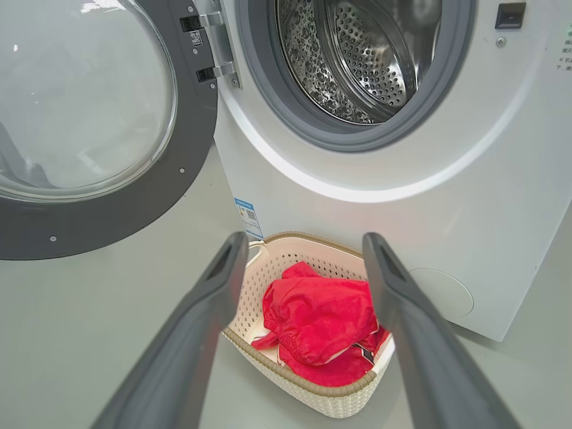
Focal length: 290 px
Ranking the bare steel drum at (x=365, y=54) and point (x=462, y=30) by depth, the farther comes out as the bare steel drum at (x=365, y=54).
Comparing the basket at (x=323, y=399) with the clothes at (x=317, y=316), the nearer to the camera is the basket.
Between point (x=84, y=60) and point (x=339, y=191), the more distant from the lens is point (x=339, y=191).
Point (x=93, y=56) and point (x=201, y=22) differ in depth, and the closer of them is point (x=93, y=56).
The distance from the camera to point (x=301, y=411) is 427mm.
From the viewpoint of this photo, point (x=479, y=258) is 381mm away.
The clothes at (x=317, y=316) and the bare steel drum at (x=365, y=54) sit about 590mm from each other.
